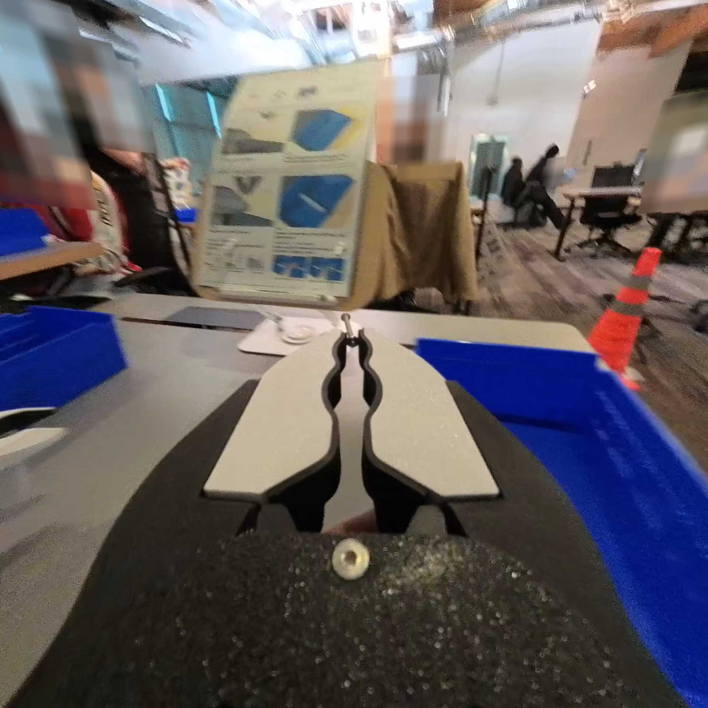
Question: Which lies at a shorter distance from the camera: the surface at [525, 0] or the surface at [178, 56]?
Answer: surface at [525, 0]

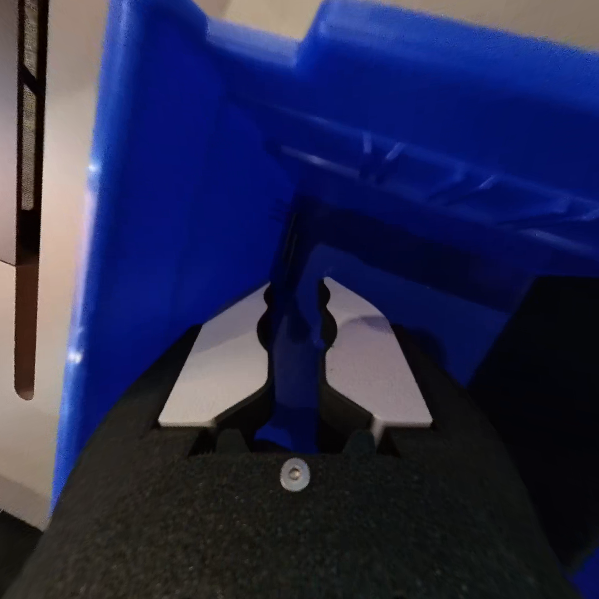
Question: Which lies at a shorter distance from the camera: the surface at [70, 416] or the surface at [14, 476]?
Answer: surface at [70, 416]

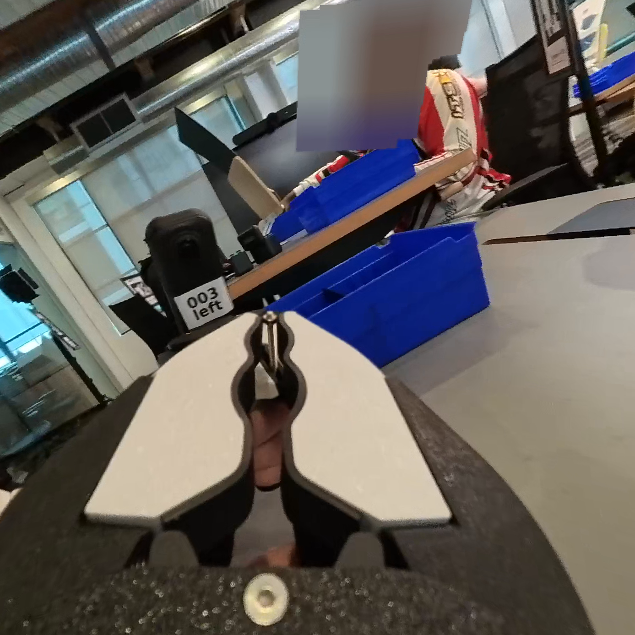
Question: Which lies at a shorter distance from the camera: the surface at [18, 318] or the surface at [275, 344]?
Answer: surface at [275, 344]

